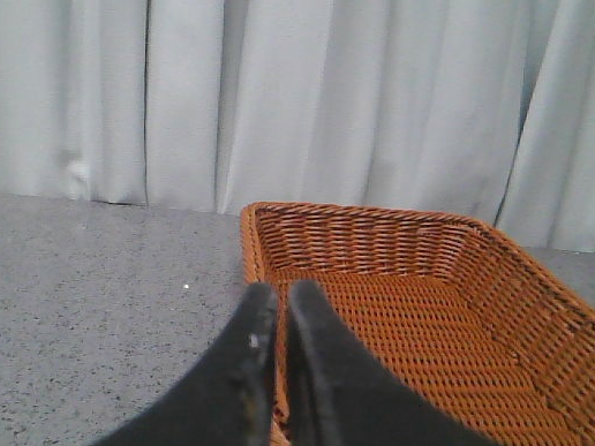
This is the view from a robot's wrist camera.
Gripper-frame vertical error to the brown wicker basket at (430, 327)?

Go 19.1 cm down.

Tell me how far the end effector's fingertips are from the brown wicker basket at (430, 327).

Looks like 36.4 cm.

